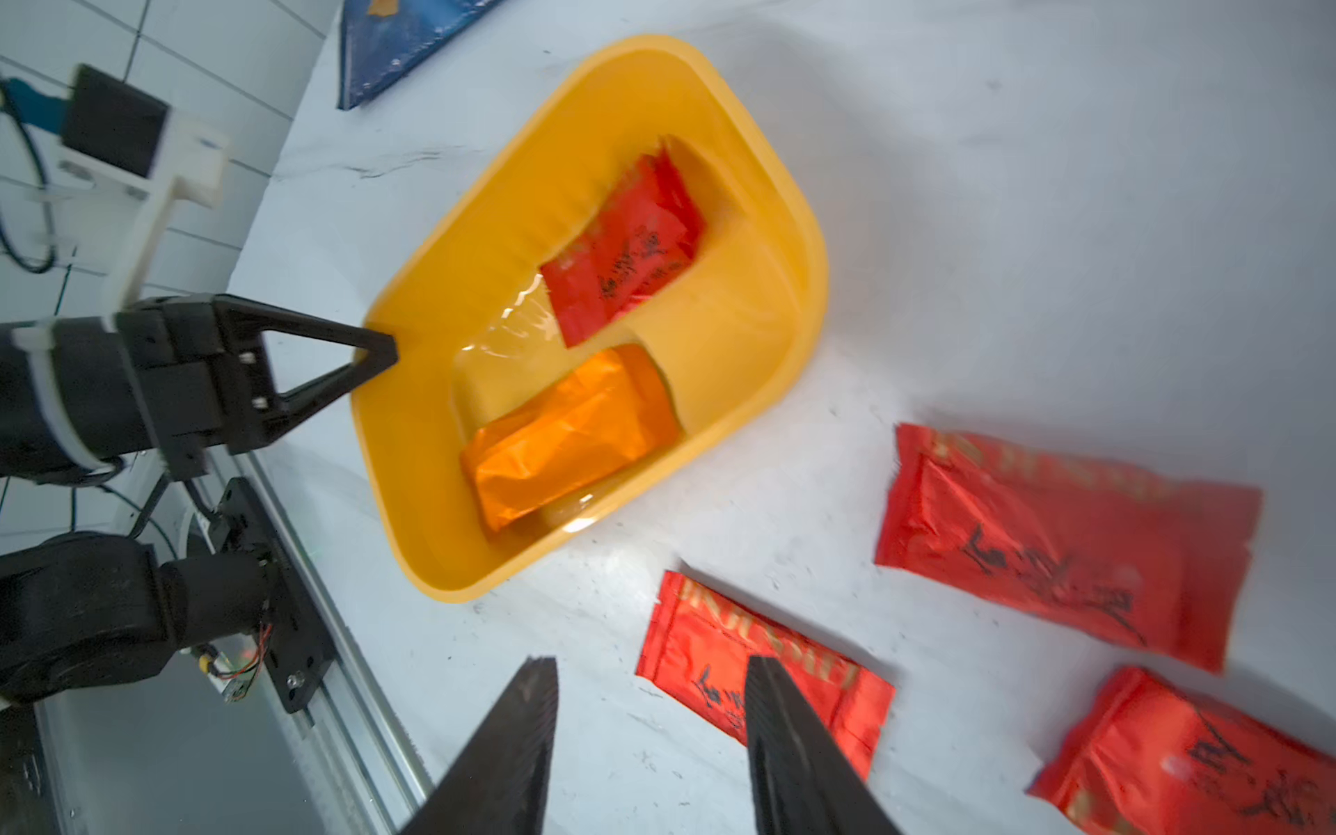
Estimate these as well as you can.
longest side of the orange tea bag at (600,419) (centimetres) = 12.0
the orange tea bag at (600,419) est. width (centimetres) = 5.4
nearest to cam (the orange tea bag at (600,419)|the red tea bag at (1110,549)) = red tea bag
